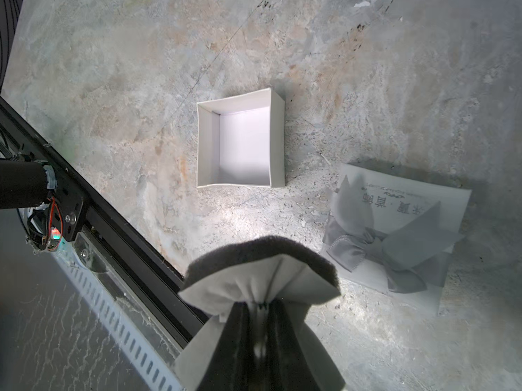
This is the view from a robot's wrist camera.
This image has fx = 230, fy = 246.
[request] What's the box's width? (in inches) No need to be exact. Number only.
[reply] 3
[request] distance between the bow-tied lid located at [394, 227] and the box located at [208, 144]? (in inches) No need to be exact. Number only.
[reply] 7
[request] Which lies at the greater depth: the box or the bow-tied lid?
[reply] box
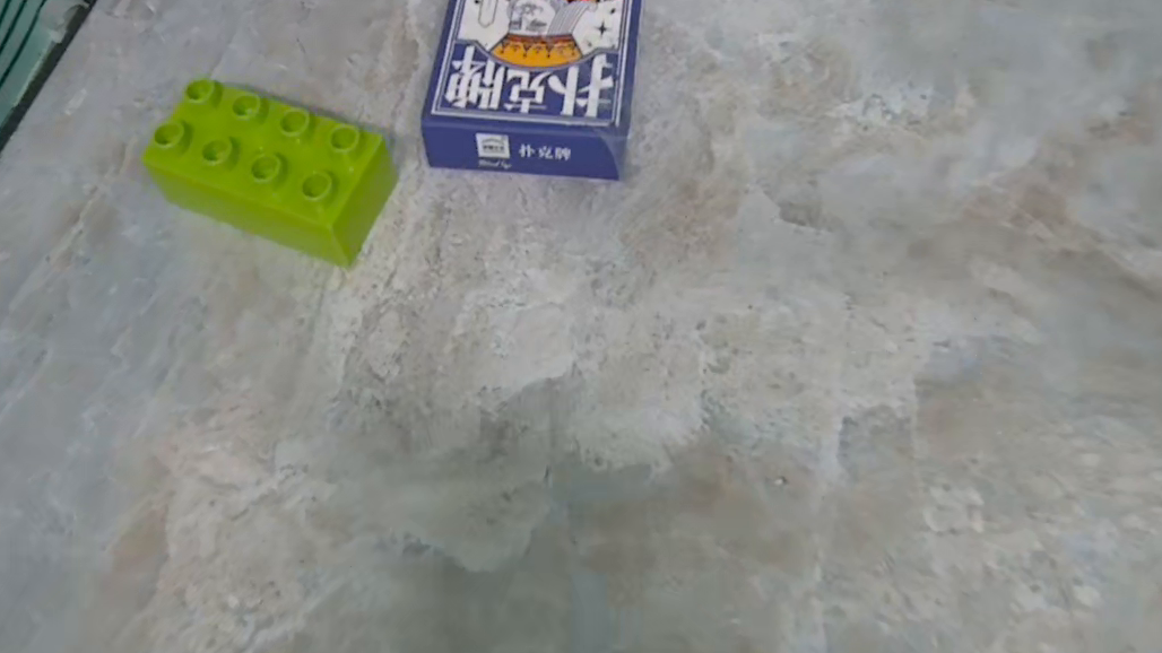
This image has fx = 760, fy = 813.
[request] distance between the green brick located at [272, 180] and the blue playing-card pack located at [537, 33]? (in inches) No need to be exact. Number only.
[reply] 4
